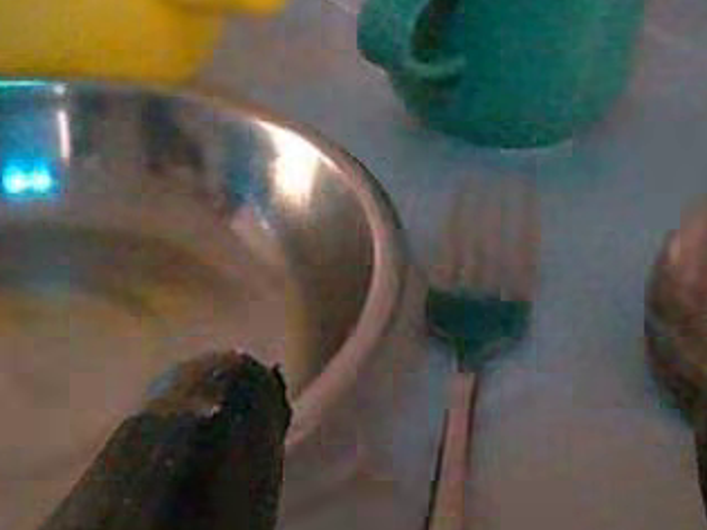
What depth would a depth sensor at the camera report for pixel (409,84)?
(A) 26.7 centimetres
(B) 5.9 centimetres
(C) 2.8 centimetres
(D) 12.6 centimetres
A
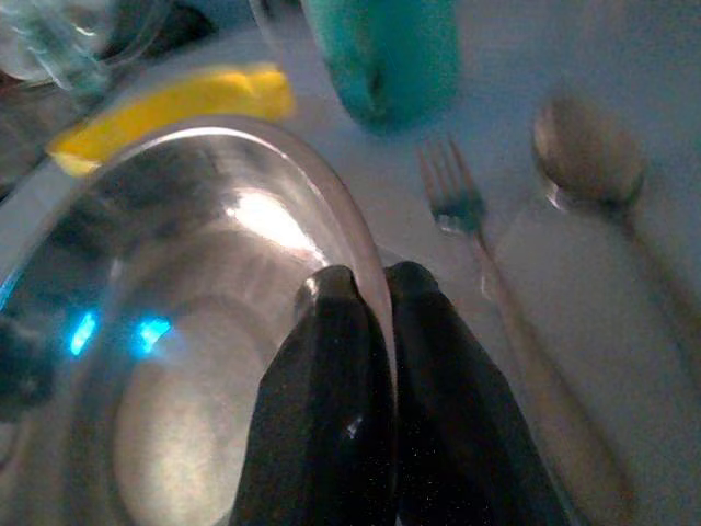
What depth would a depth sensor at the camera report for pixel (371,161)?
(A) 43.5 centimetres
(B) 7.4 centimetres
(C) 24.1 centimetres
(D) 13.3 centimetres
C
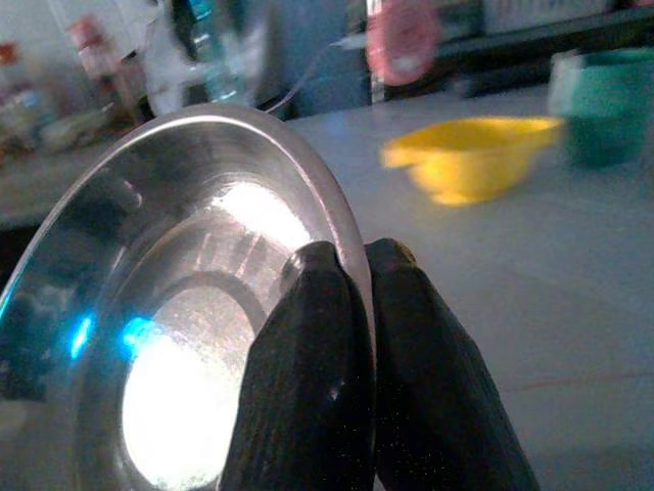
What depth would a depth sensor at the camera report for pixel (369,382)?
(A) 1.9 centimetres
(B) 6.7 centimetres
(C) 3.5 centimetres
B
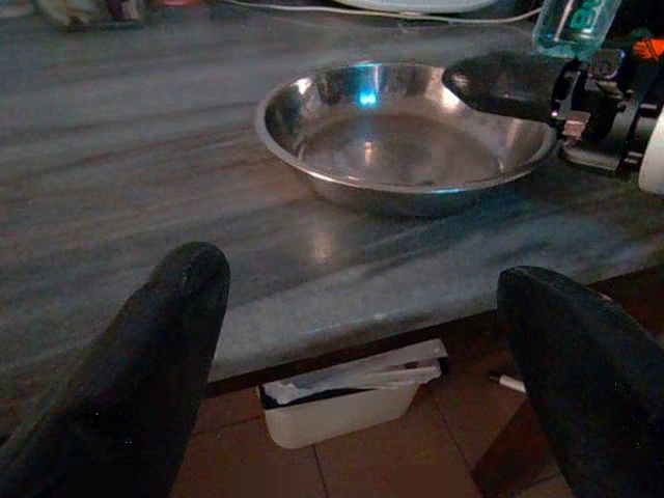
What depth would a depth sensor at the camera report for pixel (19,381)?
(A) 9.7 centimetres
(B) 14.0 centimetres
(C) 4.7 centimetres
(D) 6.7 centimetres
B
